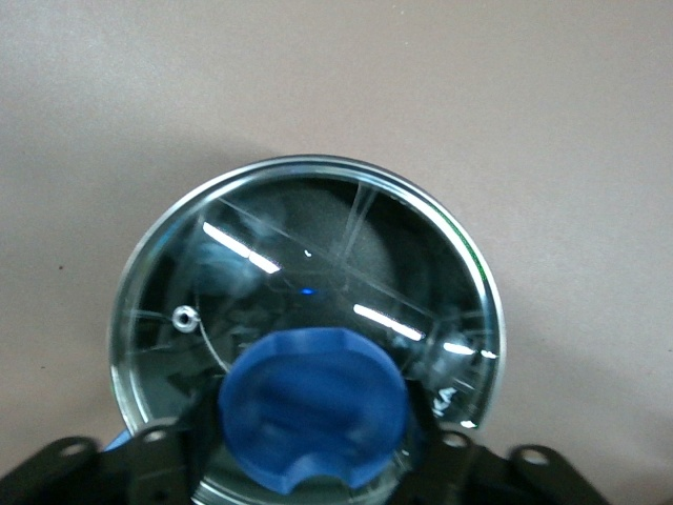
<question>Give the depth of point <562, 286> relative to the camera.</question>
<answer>10.5 inches</answer>
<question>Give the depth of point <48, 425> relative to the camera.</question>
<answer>10.4 inches</answer>
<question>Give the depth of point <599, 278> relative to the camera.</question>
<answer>10.6 inches</answer>
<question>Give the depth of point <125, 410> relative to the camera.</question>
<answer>6.7 inches</answer>
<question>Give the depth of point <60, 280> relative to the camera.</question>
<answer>9.9 inches</answer>
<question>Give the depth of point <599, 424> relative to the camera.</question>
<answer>11.2 inches</answer>
